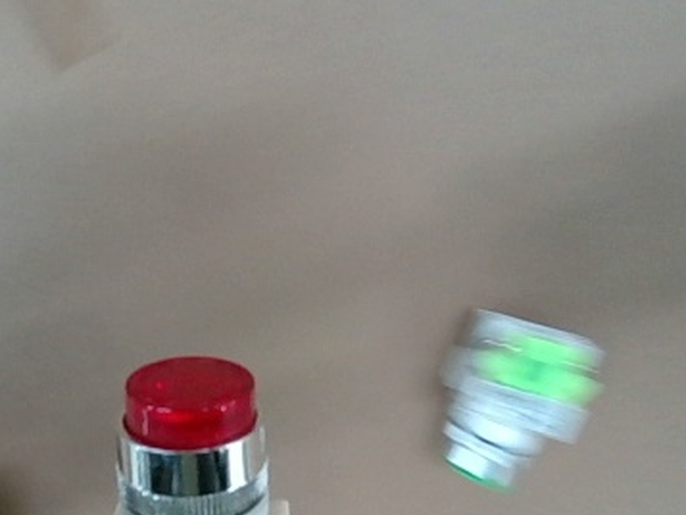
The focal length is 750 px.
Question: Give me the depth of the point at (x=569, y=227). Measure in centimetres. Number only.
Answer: 28.7

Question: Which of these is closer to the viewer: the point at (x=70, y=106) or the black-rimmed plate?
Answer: Not in view.

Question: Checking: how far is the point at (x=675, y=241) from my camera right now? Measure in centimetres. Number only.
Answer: 29.2

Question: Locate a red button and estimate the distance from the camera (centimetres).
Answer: (x=193, y=506), 13.2 cm

